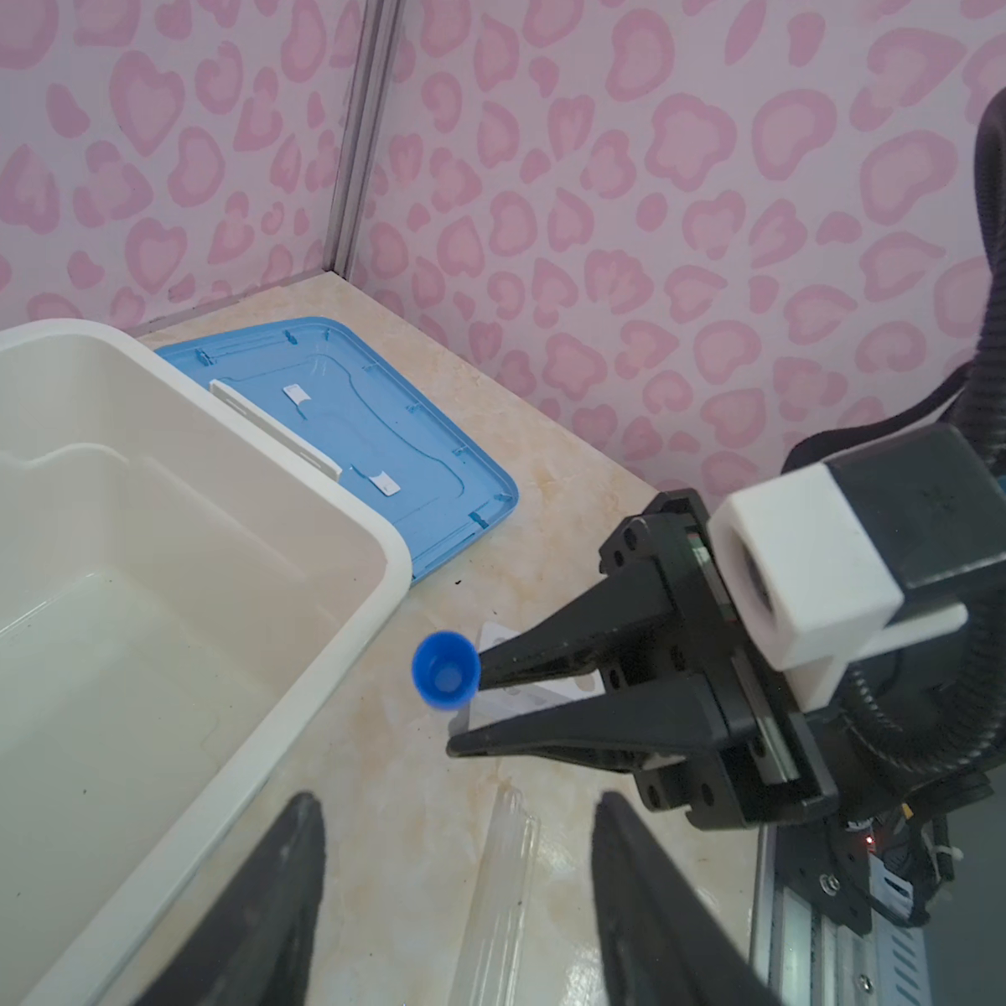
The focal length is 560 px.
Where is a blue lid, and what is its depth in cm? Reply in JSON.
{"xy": [303, 368], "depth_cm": 62.2}
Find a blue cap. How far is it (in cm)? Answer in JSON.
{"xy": [443, 658], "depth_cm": 16.4}
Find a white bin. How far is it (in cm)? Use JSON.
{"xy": [30, 598], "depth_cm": 35.7}
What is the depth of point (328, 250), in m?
0.825
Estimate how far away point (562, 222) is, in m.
0.689
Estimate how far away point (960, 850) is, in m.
0.480
